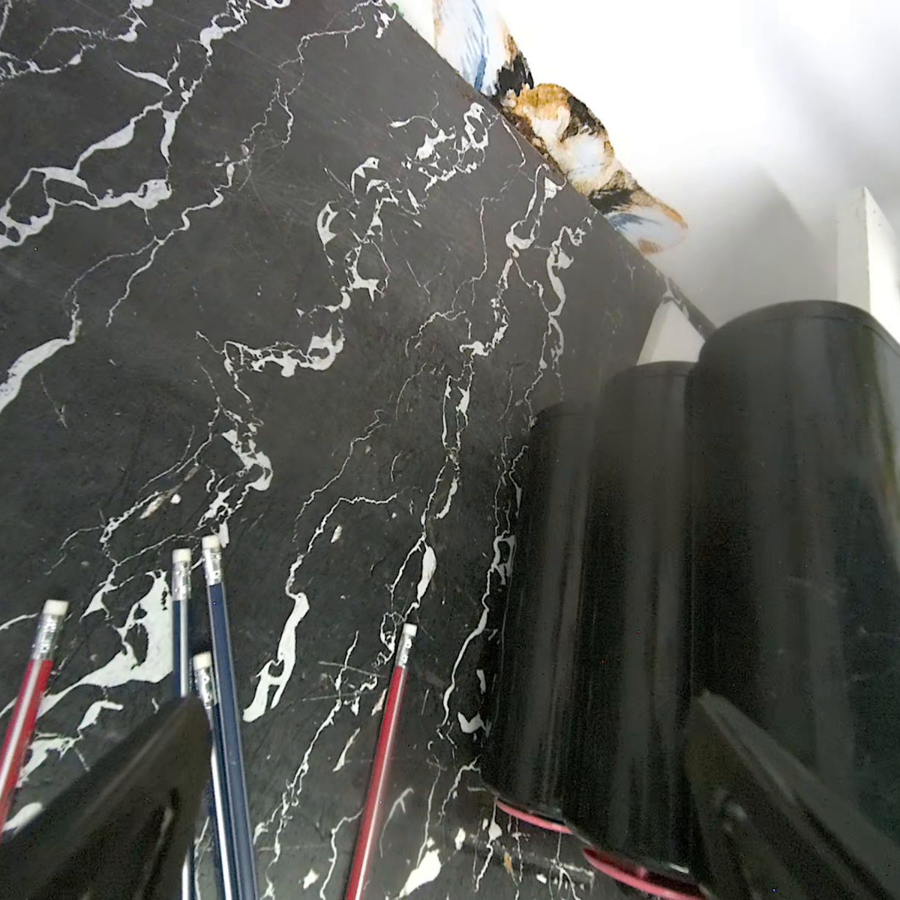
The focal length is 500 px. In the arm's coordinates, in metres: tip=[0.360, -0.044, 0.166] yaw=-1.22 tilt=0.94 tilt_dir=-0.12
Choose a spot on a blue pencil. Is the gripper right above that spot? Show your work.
Blue pencil: at (238, 854)
Where the gripper would land: (262, 672)
Error right in the image ~ -0.002 m
Error up in the image ~ -0.062 m
Image right, in the arm's axes = (cos(yaw), sin(yaw)) = (cos(-1.22), sin(-1.22)) = (0.344, -0.939)
Image up, in the arm's axes = (-sin(yaw), cos(yaw)) = (0.939, 0.344)
Move = error right * image right + error up * image up = -0.002 * (0.344, -0.939) + (-0.062) * (0.939, 0.344) = (-0.059, -0.019) m
Target = tip + move = (0.360, -0.044) + (-0.059, -0.019) = (0.301, -0.063) m
Distance to move = sqrt((-0.059)**2 + (-0.019)**2) = 0.062 m
Lined up (within 0.02 m)? 0.062 >= 0.02, so no
